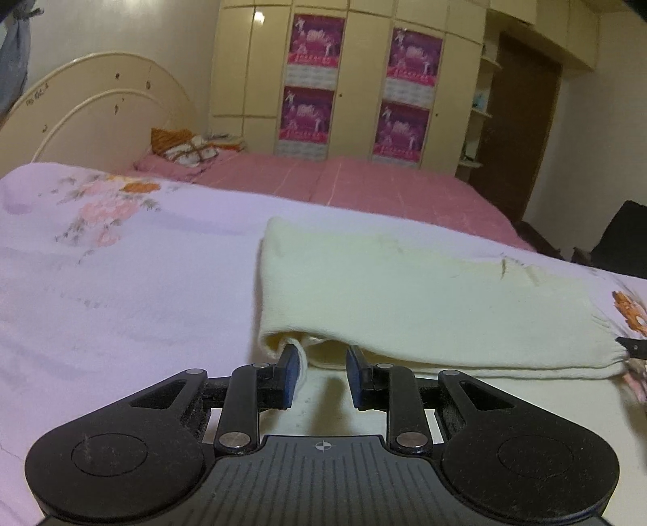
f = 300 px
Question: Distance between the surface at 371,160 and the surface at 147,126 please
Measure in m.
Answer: 1.75 m

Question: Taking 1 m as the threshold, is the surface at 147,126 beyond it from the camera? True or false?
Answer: True

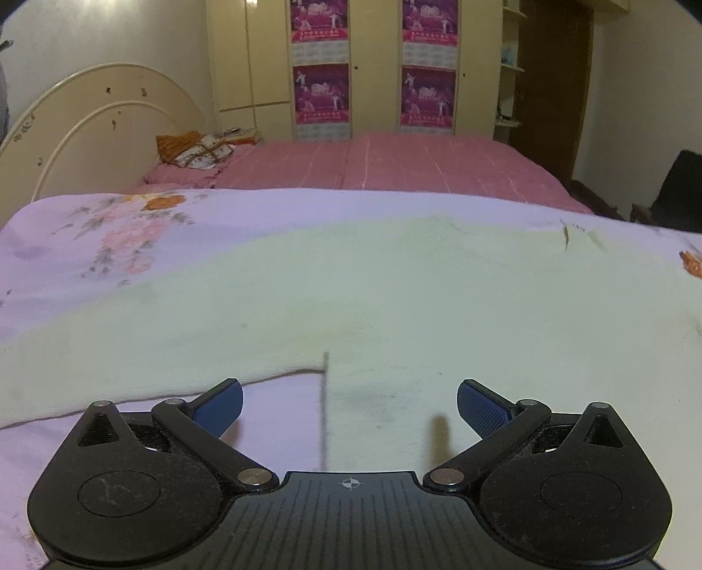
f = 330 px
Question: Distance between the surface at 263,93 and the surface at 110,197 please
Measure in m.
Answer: 2.19 m

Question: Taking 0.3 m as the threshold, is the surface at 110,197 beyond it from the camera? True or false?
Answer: True

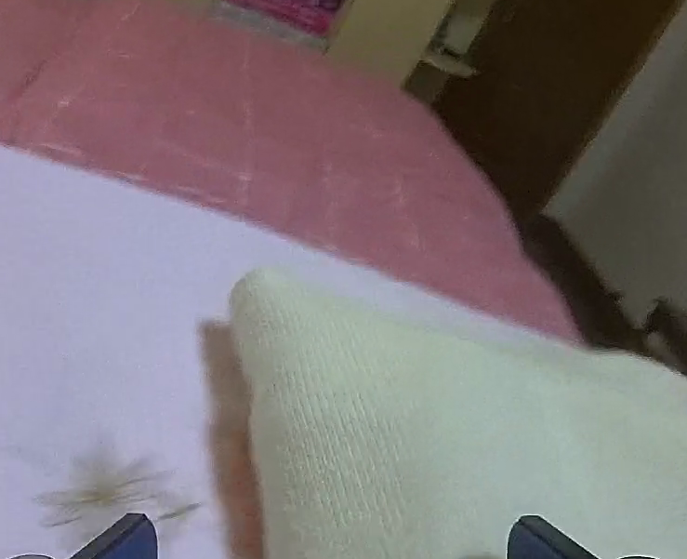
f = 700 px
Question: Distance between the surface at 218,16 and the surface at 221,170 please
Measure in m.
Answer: 1.39 m

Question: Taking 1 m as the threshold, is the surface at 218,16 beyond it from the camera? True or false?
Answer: True

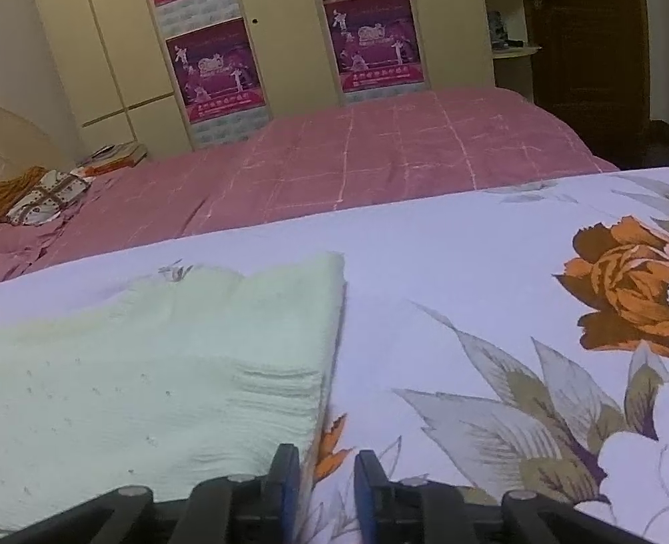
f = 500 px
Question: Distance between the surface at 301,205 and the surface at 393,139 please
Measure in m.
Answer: 0.45 m

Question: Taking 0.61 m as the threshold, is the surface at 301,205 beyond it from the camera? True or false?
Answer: True

